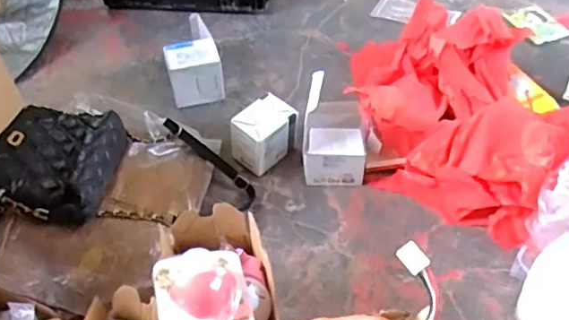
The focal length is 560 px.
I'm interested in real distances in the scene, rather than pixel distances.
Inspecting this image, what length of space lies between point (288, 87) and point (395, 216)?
39.3cm

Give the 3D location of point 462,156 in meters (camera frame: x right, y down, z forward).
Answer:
(0.295, -0.006, 0.939)

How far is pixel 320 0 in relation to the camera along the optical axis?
1.43 meters

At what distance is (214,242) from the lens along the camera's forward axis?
770mm

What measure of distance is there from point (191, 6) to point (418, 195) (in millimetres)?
817

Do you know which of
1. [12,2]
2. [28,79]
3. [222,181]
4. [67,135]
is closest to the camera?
[67,135]

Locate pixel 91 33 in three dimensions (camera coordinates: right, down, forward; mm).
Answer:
(-470, -308, 1372)

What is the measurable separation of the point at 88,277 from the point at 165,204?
0.561ft

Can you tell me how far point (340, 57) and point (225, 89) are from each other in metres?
0.27

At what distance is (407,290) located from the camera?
861 millimetres

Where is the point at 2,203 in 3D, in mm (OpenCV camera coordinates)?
(-399, 61, 791)

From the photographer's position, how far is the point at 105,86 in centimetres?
124.9

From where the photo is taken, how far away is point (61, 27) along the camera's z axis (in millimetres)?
1383

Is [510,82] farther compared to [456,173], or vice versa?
[510,82]

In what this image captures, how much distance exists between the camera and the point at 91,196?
0.79 metres

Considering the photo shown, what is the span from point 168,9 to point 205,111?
435 millimetres

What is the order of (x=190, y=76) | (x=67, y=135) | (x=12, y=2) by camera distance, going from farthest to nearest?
(x=12, y=2)
(x=190, y=76)
(x=67, y=135)

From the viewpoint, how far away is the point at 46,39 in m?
1.33

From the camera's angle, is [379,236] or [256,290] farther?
[379,236]

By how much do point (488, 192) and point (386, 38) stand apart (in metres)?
0.59

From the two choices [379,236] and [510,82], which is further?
[510,82]

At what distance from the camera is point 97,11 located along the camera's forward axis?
1.48m

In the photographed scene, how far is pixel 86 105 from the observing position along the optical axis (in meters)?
1.00
